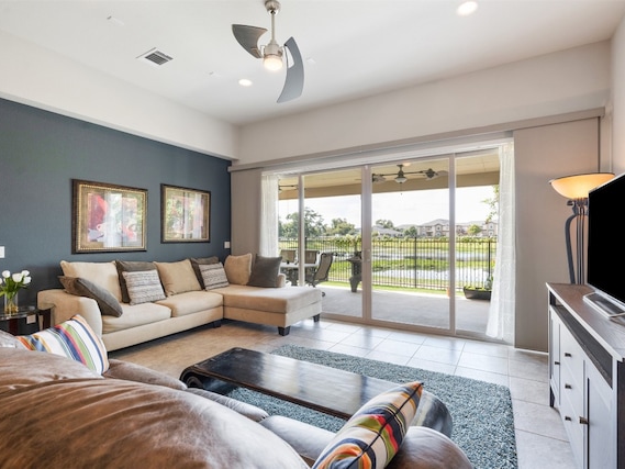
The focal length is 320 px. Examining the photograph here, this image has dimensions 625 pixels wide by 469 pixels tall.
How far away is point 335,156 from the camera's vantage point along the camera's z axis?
15.1 feet

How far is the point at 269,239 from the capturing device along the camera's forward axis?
211 inches

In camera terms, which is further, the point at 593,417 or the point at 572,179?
the point at 572,179

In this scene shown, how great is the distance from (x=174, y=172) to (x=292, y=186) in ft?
5.98

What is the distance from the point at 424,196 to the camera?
413cm

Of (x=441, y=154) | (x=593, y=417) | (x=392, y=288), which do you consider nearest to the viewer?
(x=593, y=417)

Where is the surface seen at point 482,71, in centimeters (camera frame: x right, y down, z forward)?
(196, -187, 353)

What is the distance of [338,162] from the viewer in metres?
4.62

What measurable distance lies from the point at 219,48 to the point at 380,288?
3.58 m

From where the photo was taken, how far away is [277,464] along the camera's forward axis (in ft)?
1.49

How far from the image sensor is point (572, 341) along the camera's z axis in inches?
62.6

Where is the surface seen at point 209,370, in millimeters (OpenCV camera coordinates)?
(-661, 878, 2066)

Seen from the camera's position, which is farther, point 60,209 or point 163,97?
point 163,97

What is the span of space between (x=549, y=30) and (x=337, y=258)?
141 inches

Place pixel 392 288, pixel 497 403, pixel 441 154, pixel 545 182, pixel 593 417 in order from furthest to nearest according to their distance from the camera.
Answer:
1. pixel 392 288
2. pixel 441 154
3. pixel 545 182
4. pixel 497 403
5. pixel 593 417

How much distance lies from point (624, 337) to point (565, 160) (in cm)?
267

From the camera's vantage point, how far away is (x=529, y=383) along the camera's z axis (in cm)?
257

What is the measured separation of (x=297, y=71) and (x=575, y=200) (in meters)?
2.67

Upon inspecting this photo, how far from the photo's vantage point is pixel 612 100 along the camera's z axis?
2839 mm

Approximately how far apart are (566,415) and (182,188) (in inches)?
200

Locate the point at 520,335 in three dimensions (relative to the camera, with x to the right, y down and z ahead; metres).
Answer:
(2.26, 1.10, 3.33)

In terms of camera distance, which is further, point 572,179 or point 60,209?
point 60,209

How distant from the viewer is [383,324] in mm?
4299
